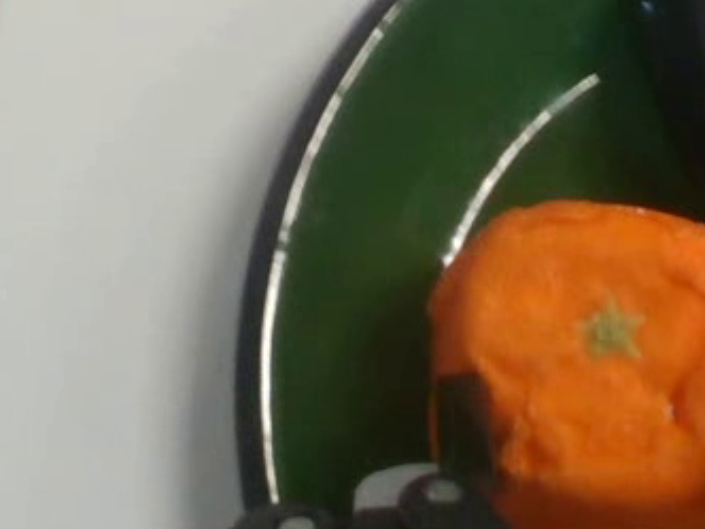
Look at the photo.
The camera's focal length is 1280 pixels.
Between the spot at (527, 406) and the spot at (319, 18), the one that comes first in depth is the spot at (527, 406).
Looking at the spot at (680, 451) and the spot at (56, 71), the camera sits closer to the spot at (680, 451).
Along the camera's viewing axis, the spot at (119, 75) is 27 cm out.
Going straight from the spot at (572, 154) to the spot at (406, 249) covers 4 cm.
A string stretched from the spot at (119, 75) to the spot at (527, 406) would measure 12 cm.
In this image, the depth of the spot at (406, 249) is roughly 25 cm.
